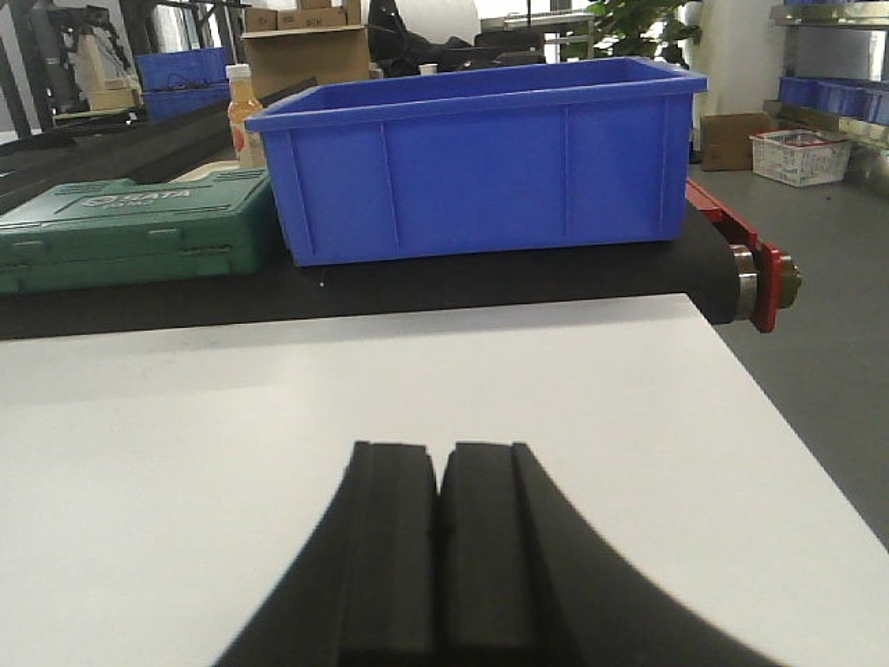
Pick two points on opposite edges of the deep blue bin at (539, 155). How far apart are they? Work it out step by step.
Actual size: about 44.0 cm
Edges: (270, 175), (687, 145)
Apparent size = sqrt((687 - 270)^2 + (175 - 145)^2) = 418 px
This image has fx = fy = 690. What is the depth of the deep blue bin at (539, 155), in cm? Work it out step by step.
Depth = focal length * actual size / apparent size = 690 * 44.0 / 418 = 72.6 cm
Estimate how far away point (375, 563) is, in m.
0.085
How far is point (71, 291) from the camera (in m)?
0.795
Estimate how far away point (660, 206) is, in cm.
73.3
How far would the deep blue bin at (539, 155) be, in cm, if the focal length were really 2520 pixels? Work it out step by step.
Depth = focal length * actual size / apparent size = 2520 * 44.0 / 418 = 265.3 cm
